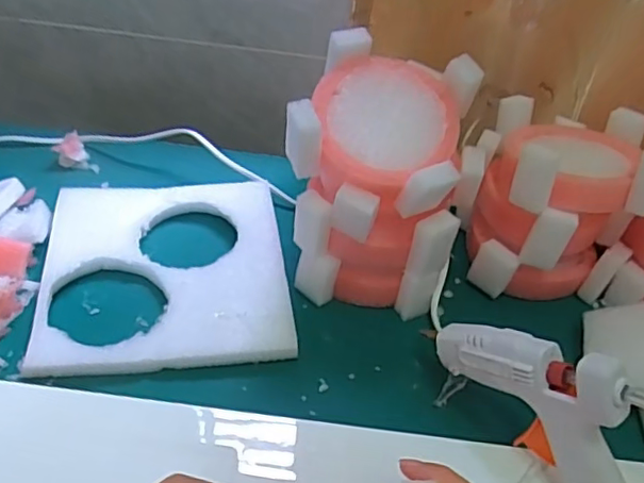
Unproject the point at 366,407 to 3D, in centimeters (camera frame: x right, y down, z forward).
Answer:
(3.0, 11.2, 42.5)

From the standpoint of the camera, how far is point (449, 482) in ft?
0.900

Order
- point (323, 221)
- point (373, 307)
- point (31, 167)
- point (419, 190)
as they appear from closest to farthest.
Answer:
point (419, 190) → point (323, 221) → point (373, 307) → point (31, 167)

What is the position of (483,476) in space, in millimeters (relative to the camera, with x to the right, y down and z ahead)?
(102, 148, 402)

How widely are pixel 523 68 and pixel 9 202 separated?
0.458 metres

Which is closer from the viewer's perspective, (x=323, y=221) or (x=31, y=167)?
(x=323, y=221)

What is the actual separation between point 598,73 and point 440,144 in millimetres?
205

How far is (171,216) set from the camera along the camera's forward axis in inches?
20.50

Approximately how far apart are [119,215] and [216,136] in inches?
10.81

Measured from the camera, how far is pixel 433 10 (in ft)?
1.901

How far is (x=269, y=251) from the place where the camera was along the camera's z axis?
1.602 ft

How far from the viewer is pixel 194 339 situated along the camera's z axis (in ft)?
1.402

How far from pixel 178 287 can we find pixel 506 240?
0.254 m

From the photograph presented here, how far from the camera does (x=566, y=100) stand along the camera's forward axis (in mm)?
557

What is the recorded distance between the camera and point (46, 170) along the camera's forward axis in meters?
0.555

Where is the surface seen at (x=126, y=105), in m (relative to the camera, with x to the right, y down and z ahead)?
(-0.229, -0.159, 0.736)

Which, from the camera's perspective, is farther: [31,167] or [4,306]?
[31,167]

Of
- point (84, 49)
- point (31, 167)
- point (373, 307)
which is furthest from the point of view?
point (84, 49)

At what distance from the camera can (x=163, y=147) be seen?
0.595 metres

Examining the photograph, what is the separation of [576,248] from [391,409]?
0.207 m

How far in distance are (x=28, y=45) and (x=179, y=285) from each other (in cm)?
41.0

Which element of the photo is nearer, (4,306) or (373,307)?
(4,306)

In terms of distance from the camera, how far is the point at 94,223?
0.498 m
